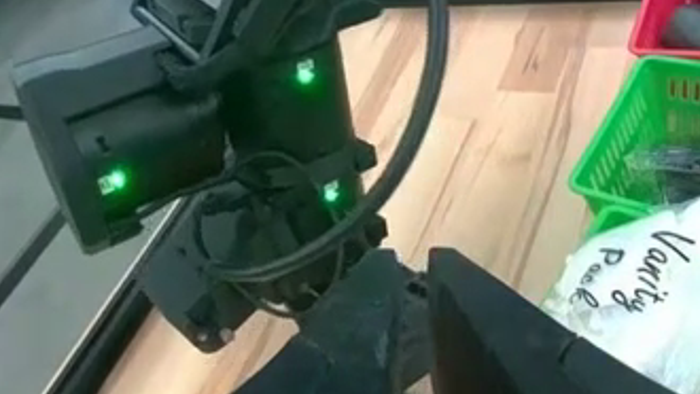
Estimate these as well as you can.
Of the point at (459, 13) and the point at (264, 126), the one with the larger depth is the point at (459, 13).
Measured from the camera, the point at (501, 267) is 41.5 cm away.
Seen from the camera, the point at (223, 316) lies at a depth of 29.3 cm.
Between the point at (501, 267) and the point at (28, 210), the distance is 206.6 cm.
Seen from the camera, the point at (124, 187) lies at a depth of 25.2 cm.
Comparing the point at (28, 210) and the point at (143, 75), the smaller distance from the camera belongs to the point at (143, 75).
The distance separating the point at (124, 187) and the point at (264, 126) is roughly 6.0 cm.
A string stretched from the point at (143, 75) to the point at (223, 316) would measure 10.7 cm.
